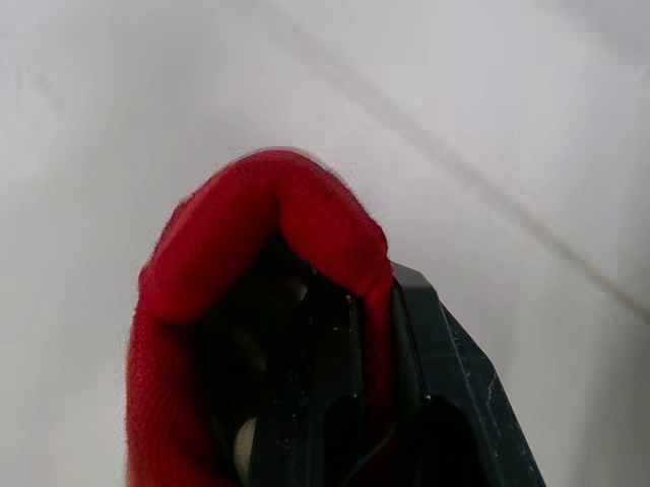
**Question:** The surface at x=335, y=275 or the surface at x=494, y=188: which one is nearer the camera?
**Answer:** surface at x=335, y=275

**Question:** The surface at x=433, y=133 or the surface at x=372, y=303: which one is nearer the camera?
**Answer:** surface at x=372, y=303

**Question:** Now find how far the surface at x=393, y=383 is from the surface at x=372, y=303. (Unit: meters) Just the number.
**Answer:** 0.014

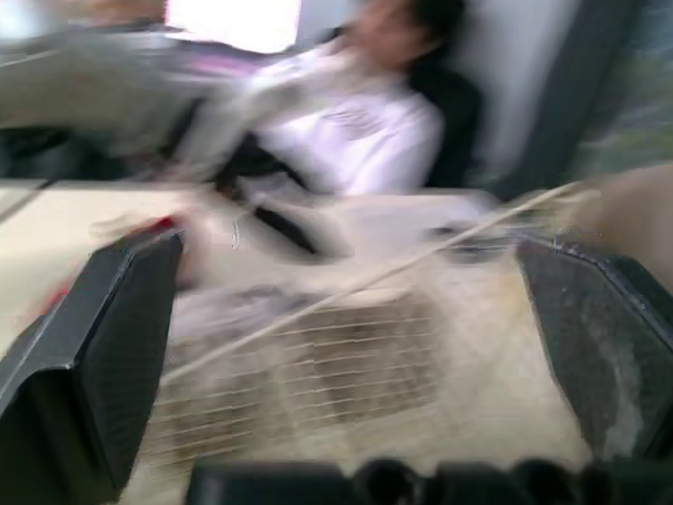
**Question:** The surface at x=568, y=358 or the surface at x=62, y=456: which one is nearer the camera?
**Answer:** surface at x=62, y=456

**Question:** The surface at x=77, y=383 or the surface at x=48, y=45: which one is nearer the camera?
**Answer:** surface at x=77, y=383

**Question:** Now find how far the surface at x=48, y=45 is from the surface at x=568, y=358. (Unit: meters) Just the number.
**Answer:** 0.287

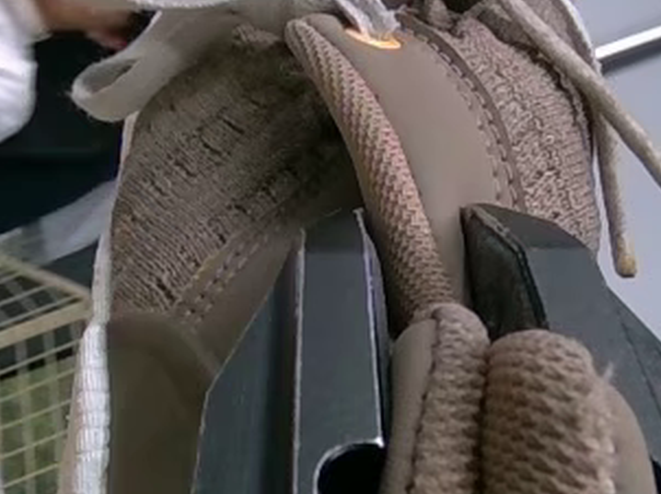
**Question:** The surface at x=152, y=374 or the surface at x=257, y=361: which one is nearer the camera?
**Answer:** surface at x=257, y=361

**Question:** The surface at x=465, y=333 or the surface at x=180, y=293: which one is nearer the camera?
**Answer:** surface at x=465, y=333

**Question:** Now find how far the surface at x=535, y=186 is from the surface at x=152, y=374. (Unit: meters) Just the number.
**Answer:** 0.055

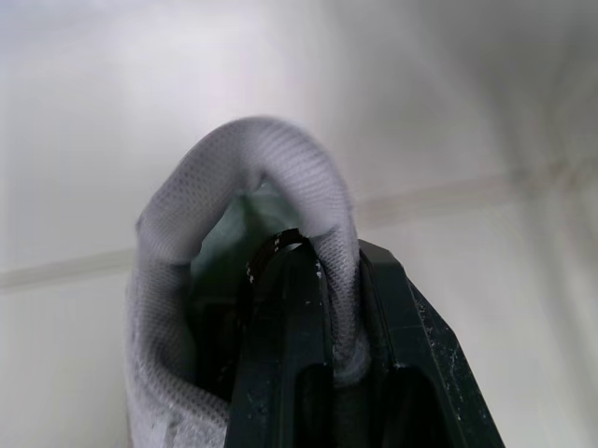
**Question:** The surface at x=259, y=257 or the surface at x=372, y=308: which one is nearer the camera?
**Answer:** surface at x=372, y=308

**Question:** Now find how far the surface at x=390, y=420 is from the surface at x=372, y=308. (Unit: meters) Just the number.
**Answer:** 0.019

